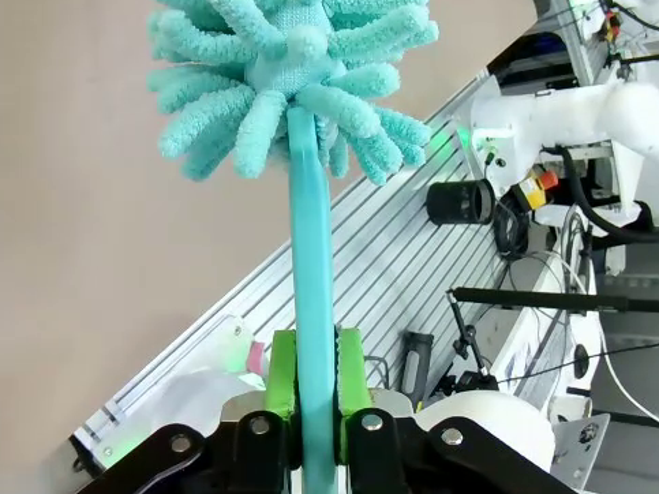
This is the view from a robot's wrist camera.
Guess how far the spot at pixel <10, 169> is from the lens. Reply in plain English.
Looks like 29.6 centimeters.
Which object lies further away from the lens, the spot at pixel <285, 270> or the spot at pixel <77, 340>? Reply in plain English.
The farther one is the spot at pixel <285, 270>.
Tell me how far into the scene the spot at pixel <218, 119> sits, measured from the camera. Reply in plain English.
About 12.3 centimeters from the camera.
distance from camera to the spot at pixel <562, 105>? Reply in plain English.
Roughly 86.1 centimeters.
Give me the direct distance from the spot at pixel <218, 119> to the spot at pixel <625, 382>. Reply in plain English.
Roughly 337.5 centimeters.
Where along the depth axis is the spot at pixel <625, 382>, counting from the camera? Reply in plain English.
It's roughly 272.4 centimeters from the lens.
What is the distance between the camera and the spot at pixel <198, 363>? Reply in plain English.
56.2 centimeters.
